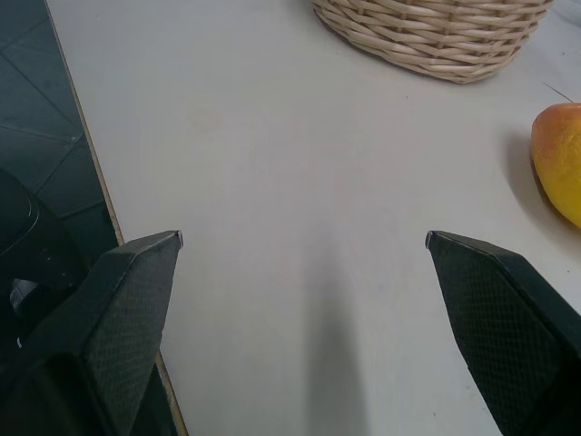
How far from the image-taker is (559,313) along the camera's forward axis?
6.1 centimetres

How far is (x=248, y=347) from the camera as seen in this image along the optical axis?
0.445ft

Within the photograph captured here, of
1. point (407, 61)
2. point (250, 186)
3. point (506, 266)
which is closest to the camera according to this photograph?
point (506, 266)

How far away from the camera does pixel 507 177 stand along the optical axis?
0.725ft

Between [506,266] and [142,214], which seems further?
[142,214]

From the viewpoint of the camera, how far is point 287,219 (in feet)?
0.58

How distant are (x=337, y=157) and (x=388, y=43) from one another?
11.5 cm

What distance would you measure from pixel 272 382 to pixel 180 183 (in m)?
0.11

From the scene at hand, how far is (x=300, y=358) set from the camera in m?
0.14

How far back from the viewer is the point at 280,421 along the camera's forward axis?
0.12m

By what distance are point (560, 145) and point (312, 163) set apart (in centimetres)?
14.6

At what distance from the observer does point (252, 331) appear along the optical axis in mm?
140

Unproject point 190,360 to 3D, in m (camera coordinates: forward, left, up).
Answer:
(0.132, 0.035, -0.053)

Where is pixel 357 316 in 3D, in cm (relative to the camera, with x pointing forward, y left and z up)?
(15.0, -3.0, -4.2)

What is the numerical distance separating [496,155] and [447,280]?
18.0 centimetres

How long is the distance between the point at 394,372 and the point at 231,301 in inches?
2.76

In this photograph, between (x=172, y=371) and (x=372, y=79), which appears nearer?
(x=172, y=371)

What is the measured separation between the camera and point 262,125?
22.0 cm

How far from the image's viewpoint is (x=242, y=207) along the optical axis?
179 millimetres

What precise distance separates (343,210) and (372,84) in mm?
128

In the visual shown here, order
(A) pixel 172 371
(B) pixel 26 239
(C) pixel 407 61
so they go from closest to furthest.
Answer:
1. (A) pixel 172 371
2. (C) pixel 407 61
3. (B) pixel 26 239

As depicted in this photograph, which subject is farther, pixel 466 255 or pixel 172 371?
pixel 172 371

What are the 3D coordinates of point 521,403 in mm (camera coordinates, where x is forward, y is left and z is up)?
(64, -43, -34)
